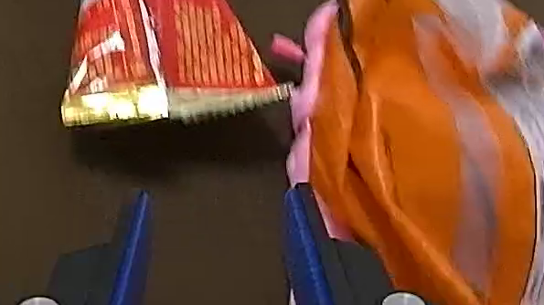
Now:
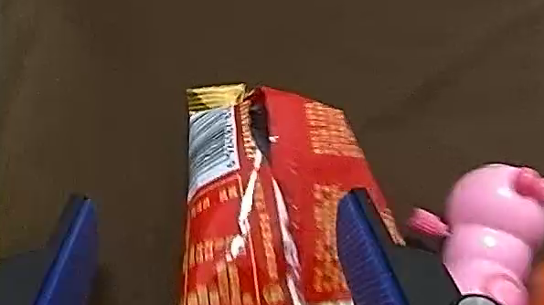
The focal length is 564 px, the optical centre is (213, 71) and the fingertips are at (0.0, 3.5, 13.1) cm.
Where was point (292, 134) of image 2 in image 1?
out of view
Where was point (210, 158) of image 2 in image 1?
out of view
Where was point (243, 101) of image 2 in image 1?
out of view
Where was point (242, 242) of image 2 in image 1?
[115, 36]
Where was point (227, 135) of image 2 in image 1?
out of view
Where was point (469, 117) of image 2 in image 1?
out of view
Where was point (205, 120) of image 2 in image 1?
out of view
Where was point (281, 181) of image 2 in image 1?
out of view
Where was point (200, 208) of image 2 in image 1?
[84, 18]
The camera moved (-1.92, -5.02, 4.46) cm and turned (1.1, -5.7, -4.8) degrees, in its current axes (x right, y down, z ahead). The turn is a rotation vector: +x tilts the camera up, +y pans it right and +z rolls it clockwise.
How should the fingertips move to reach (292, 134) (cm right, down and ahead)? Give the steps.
Match in image 1: out of view, so can't triangulate
Estimated depth ≈ 14.9 cm
Right of the camera = (x - centre x) × depth / focal length = (292 - 213) × 14.9 / 564 = 2.1 cm
Down from the camera = (y - centre y) × depth / focal length = (134 - 71) × 14.9 / 564 = 1.7 cm
From the fingertips = (right, down, depth) - fingertips = (2.1, 1.7, 14.9) - (0.0, 3.5, 13.1) = (2.1, -1.8, 1.8) cm
Between the fingers? no
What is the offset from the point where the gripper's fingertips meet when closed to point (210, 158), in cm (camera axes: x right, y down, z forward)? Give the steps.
Match in image 1: out of view, so can't triangulate
Estimated depth ≈ 14.8 cm
Right of the camera = (x - centre x) × depth / focal length = (210 - 213) × 14.8 / 564 = -0.1 cm
Down from the camera = (y - centre y) × depth / focal length = (158 - 71) × 14.8 / 564 = 2.3 cm
From the fingertips = (right, down, depth) - fingertips = (-0.1, 2.3, 14.8) - (0.0, 3.5, 13.1) = (-0.1, -1.2, 1.7) cm
Between the fingers? no
